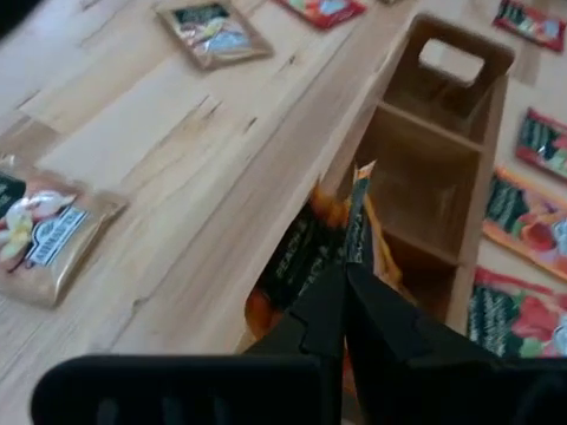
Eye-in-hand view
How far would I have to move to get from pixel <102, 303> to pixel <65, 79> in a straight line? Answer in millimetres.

157 mm

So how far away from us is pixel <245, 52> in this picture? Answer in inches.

11.4 in

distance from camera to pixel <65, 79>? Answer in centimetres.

25.5 cm

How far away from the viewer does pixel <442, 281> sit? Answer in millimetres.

168 mm

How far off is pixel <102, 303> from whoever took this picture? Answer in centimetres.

18.3 cm

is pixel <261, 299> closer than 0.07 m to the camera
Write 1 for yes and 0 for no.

0

